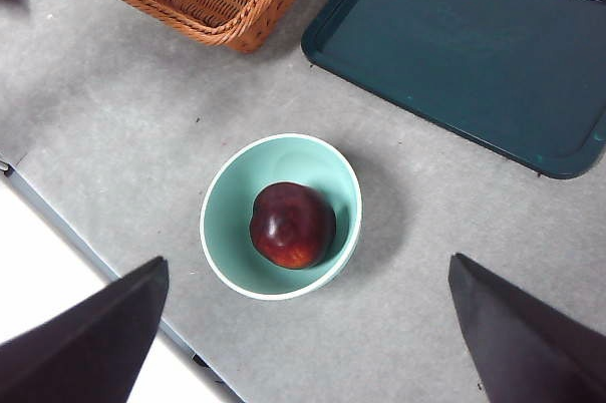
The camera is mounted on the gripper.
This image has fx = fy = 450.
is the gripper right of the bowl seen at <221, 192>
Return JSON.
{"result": true}
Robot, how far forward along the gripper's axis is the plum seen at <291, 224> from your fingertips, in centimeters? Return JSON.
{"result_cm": 16.7}
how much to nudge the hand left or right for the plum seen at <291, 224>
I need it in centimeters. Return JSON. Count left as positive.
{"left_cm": 1.3}
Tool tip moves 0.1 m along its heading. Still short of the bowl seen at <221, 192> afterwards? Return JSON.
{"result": true}
